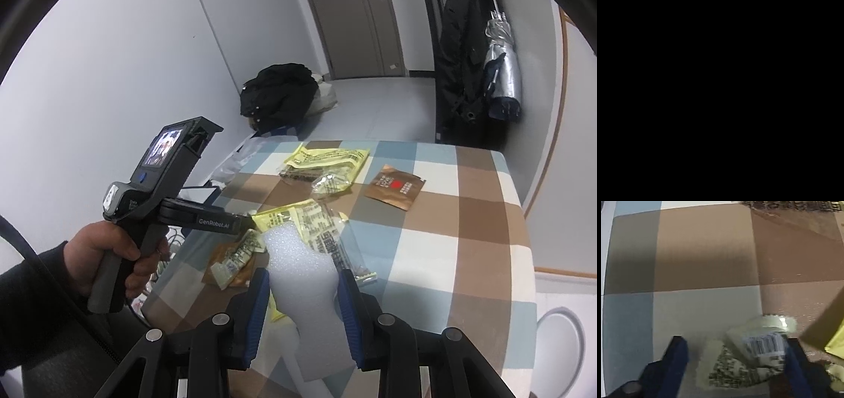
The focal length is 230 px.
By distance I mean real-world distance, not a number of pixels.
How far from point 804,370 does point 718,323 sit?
57 mm

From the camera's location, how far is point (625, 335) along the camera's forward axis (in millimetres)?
128

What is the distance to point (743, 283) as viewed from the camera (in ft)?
0.440

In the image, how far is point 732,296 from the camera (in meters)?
0.132

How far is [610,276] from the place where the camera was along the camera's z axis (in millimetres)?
139

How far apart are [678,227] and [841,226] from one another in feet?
0.371

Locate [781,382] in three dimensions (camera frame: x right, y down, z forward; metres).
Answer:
(0.031, 0.046, 0.117)

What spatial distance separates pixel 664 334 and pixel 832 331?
3.82 inches

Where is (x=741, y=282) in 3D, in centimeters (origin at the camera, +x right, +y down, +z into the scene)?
(1.1, -1.0, 13.4)

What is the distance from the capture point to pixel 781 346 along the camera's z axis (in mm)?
108

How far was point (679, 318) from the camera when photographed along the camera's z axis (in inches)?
5.11

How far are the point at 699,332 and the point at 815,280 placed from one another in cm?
7.6

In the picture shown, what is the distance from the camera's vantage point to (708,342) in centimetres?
12.5

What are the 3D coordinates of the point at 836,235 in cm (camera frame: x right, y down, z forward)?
(7.8, -4.4, 14.0)

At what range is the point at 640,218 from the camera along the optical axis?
5.95 inches

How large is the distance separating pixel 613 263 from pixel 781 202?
0.403 feet

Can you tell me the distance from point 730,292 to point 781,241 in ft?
0.157

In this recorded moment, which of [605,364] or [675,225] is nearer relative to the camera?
[605,364]

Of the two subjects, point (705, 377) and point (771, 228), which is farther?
point (771, 228)

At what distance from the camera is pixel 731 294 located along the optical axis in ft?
0.435
